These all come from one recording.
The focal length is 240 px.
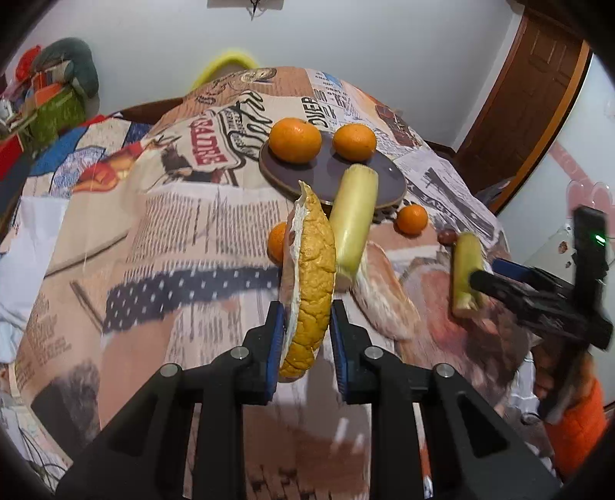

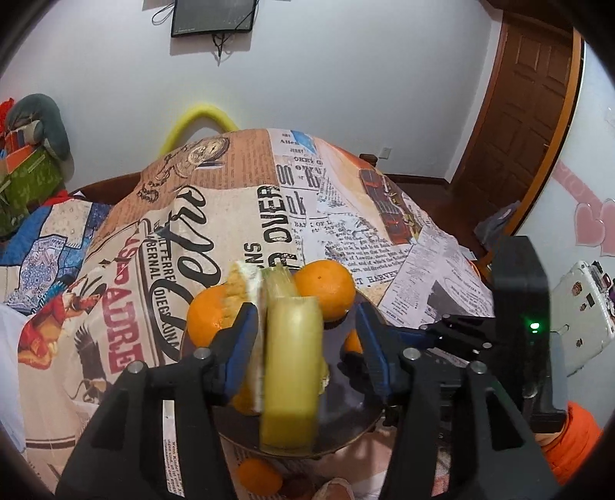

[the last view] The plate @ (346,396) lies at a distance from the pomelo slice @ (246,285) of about 12.7 cm.
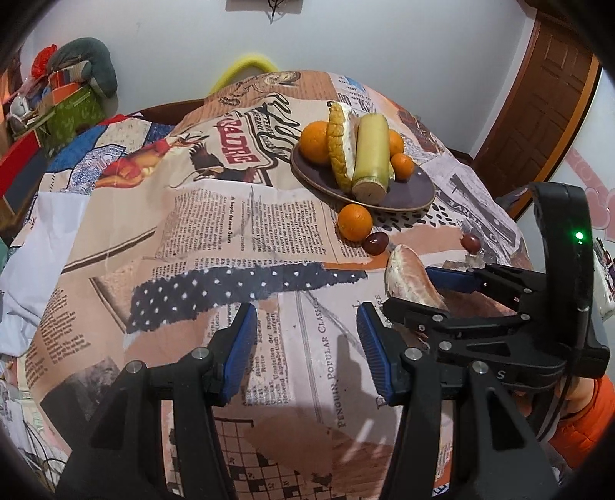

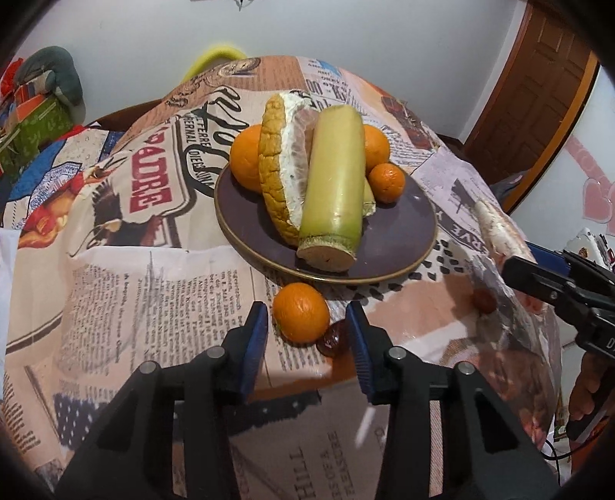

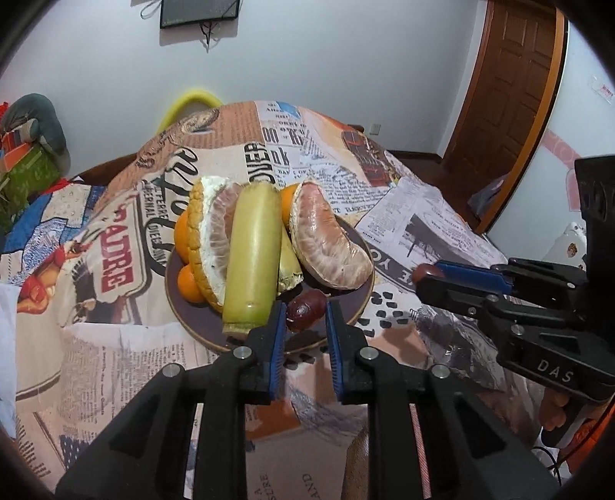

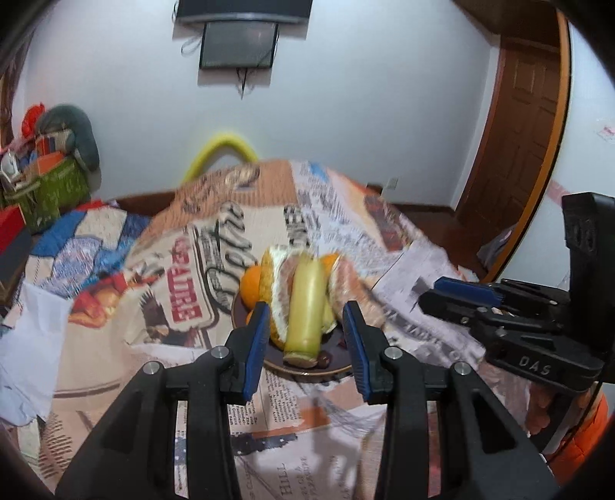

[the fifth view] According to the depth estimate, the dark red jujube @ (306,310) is 12.1 cm from the camera.
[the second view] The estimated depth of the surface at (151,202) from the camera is 37.3 cm.
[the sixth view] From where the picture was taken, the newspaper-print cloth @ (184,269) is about 31.0 cm away.
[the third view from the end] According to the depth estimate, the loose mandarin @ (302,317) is 11.5 cm from the camera.
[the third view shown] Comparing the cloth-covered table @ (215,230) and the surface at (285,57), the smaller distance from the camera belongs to the cloth-covered table @ (215,230).
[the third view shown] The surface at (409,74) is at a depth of 121.1 cm.
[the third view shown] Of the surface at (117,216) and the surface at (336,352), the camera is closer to the surface at (336,352).
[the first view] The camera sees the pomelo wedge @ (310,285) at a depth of 10.4 cm.
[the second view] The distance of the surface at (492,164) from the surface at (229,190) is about 208.9 cm.
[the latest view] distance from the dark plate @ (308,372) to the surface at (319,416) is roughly 5.1 cm
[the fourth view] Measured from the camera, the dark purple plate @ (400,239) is 18.0 cm away.
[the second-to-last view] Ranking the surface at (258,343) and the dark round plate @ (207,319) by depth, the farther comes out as the dark round plate @ (207,319).
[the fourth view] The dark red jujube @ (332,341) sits 12.6 cm from the camera.
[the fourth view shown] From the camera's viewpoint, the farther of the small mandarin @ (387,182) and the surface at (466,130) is the surface at (466,130).
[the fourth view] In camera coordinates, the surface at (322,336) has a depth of 12.9 cm.
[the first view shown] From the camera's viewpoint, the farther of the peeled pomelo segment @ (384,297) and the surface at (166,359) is the peeled pomelo segment @ (384,297).
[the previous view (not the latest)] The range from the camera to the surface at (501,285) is 11.0 cm.
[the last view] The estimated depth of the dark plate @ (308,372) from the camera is 21.5 cm.
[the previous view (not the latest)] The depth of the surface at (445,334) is 18.3 cm.
